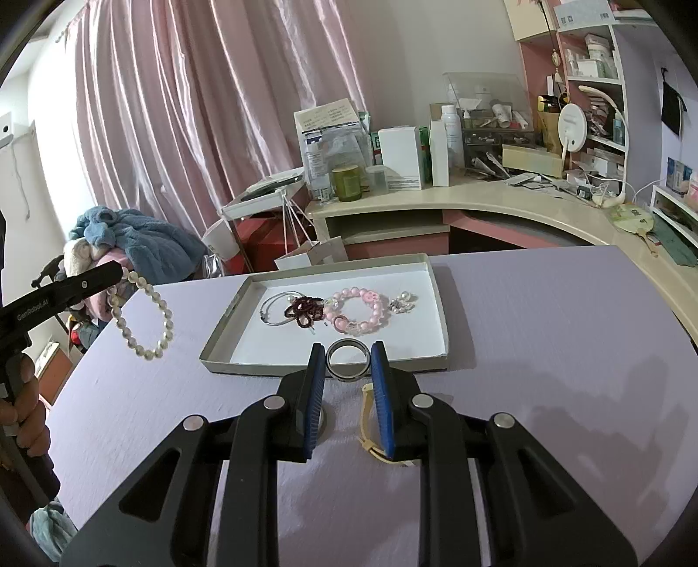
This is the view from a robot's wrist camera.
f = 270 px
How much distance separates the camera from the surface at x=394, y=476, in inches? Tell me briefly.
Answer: The surface at x=394, y=476 sits 7.0 inches from the camera.
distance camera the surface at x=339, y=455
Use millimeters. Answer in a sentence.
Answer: The surface at x=339, y=455 appears at a camera distance of 202 millimeters.
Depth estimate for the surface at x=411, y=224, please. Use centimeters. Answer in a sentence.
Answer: The surface at x=411, y=224 appears at a camera distance of 75.0 centimeters.
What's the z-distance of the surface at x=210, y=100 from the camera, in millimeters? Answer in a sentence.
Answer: The estimated depth of the surface at x=210, y=100 from the camera is 795 millimeters.
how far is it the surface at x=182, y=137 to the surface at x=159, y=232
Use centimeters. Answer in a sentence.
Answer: The direct distance between the surface at x=182, y=137 and the surface at x=159, y=232 works out to 45.1 centimeters.
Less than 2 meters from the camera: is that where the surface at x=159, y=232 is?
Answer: yes
